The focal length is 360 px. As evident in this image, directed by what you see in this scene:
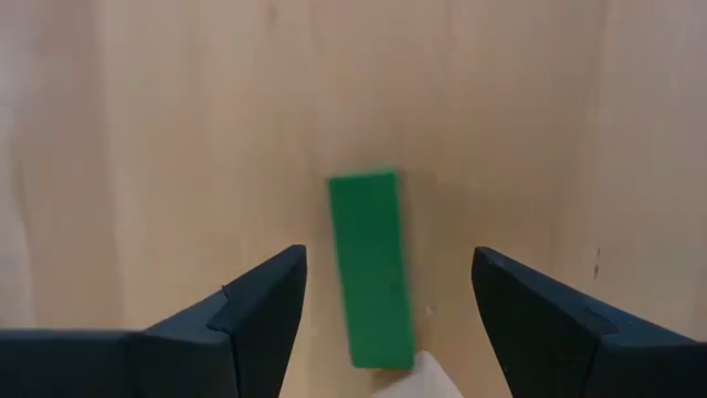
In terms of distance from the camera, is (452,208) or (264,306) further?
(452,208)

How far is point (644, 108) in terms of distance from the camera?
12.1cm

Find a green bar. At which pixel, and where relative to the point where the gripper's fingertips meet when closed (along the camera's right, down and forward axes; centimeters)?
[371,265], offset (-0.5, 0.5, 2.4)

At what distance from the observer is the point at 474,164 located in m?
0.13

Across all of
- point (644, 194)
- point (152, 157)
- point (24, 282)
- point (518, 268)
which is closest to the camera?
point (518, 268)

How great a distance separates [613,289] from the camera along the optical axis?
13.1cm

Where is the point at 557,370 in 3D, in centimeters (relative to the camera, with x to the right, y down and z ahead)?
(3.8, 3.2, 6.8)

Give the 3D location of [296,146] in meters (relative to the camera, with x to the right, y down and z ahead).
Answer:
(-0.024, -0.022, 0.142)

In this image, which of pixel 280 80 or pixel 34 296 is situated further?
pixel 34 296

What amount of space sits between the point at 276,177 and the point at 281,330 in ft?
0.25

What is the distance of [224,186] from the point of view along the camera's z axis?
0.490ft

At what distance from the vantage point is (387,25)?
0.426ft

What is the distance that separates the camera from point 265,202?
14.8 cm

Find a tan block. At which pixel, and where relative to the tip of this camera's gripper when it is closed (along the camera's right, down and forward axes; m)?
(418,379), offset (0.015, 0.055, 0.039)

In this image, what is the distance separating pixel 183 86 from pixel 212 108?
15mm

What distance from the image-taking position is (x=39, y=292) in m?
0.17

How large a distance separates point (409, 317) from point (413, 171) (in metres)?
0.06

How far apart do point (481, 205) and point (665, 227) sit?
64 mm

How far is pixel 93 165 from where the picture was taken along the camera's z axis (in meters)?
0.16
